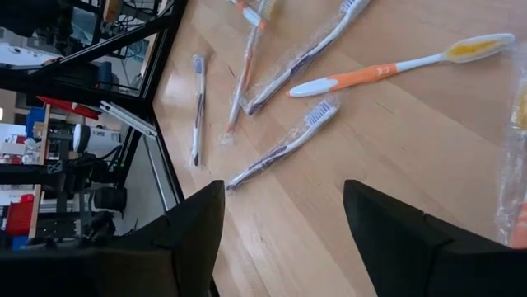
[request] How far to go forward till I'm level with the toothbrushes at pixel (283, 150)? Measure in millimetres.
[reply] 164 mm
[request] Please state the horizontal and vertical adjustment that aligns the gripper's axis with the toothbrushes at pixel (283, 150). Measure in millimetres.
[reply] 11 mm to the right; 46 mm down
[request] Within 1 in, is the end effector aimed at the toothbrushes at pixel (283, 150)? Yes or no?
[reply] no
